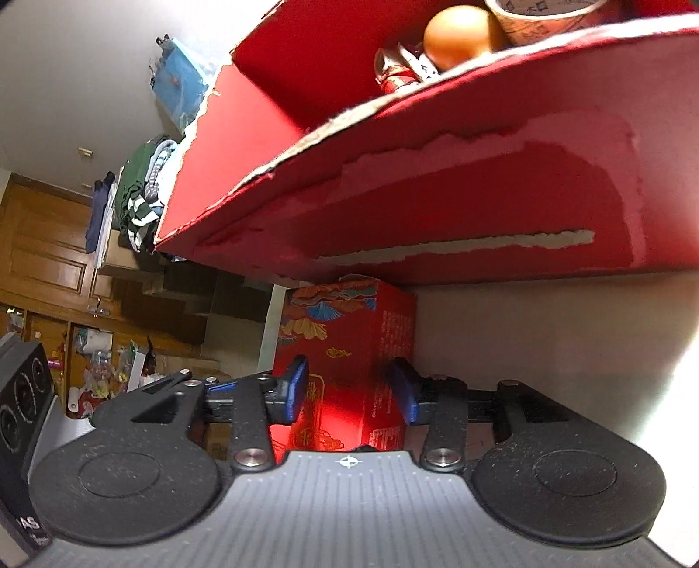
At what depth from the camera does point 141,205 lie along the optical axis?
627 millimetres

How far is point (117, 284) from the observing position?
197.1cm

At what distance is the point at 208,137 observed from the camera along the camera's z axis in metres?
0.220

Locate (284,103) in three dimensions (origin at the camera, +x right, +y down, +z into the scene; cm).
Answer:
(-6.2, -16.9, 27.3)

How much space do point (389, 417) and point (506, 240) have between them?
0.105 meters

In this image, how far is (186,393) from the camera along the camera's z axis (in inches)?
3.11

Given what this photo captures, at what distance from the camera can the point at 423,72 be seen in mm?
180

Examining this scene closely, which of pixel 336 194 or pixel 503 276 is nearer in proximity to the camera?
pixel 336 194

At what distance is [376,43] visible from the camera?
0.208m

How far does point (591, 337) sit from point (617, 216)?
2.93 inches

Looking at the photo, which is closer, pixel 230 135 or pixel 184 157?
pixel 184 157

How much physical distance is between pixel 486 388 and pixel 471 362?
17mm

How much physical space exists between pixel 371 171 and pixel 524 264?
0.086m

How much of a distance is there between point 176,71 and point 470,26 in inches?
32.45

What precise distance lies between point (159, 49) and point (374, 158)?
0.947m

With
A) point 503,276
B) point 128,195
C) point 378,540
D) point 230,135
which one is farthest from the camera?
point 128,195

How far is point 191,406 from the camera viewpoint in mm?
72

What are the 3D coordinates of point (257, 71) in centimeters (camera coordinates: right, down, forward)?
(-8.4, -19.2, 24.3)

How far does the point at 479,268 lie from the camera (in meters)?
0.137

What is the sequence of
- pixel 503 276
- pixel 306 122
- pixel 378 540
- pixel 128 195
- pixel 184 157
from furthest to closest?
1. pixel 128 195
2. pixel 306 122
3. pixel 184 157
4. pixel 503 276
5. pixel 378 540

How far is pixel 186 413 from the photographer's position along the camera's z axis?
6.8 centimetres

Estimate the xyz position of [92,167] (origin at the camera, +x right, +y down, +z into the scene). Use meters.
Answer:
(-1.436, -0.633, 1.306)

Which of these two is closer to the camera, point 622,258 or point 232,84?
point 622,258
